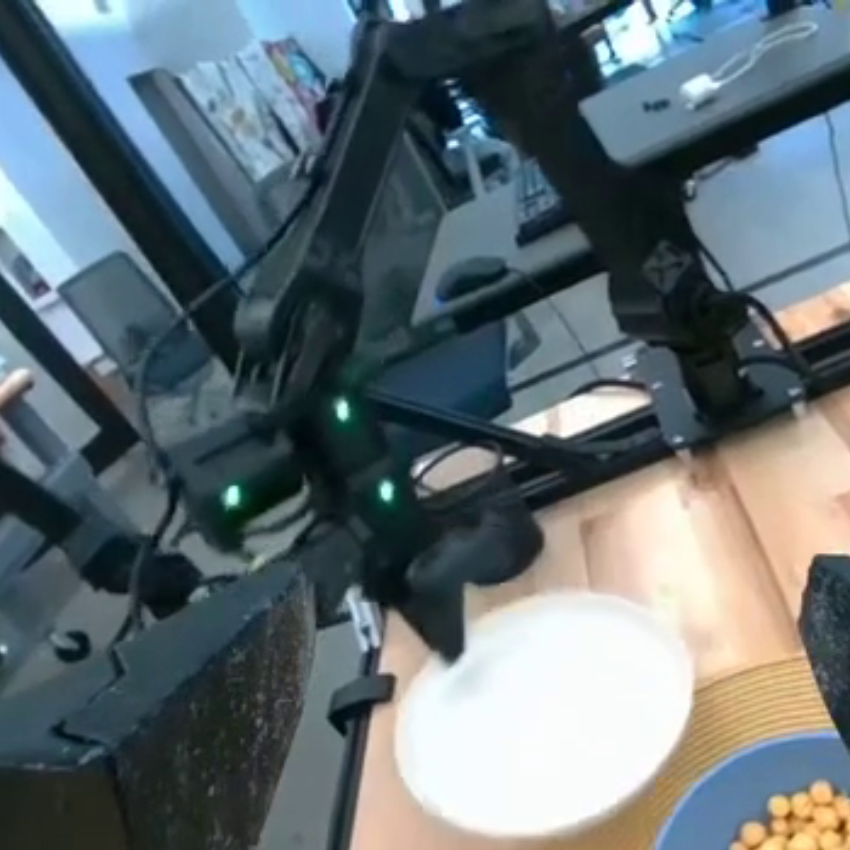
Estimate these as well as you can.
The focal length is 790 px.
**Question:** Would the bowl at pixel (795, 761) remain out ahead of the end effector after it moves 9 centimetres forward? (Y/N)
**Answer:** Y

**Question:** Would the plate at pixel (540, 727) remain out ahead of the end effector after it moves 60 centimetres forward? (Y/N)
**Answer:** N

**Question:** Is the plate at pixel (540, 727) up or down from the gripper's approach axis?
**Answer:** down

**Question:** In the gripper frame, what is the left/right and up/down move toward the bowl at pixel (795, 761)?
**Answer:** 0.136 metres right and 0.223 metres down

